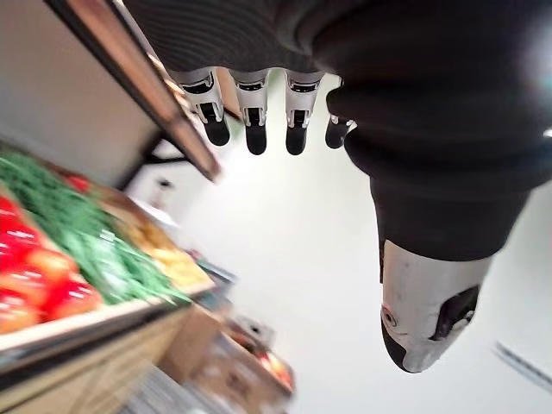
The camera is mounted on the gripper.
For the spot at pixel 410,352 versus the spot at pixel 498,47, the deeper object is the spot at pixel 410,352.
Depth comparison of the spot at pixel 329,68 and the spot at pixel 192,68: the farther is the spot at pixel 192,68.
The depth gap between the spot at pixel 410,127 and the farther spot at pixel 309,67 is 45 mm.
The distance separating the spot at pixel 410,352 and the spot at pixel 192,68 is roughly 133 mm.
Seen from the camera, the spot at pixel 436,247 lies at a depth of 64 mm.
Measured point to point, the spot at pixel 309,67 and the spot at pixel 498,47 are 68 mm apart.
